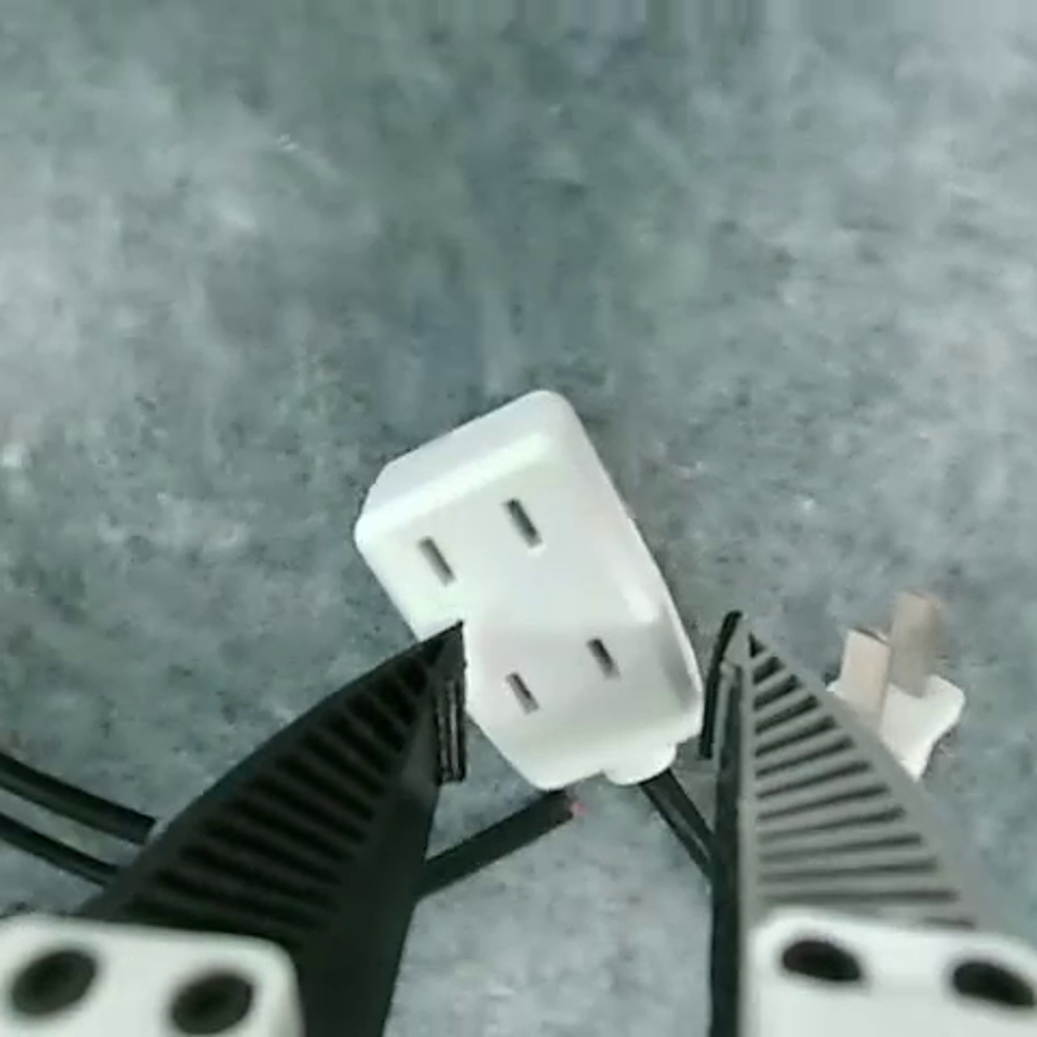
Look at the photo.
Were this image turned on its side clockwise, would the white outlet socket be shown above or below the loose two-prong plug?
Options: below | above
=> above
In the camera's view, which way would the white outlet socket need to slide to line up with the loose two-prong plug: left or right?
Options: right | left
=> right
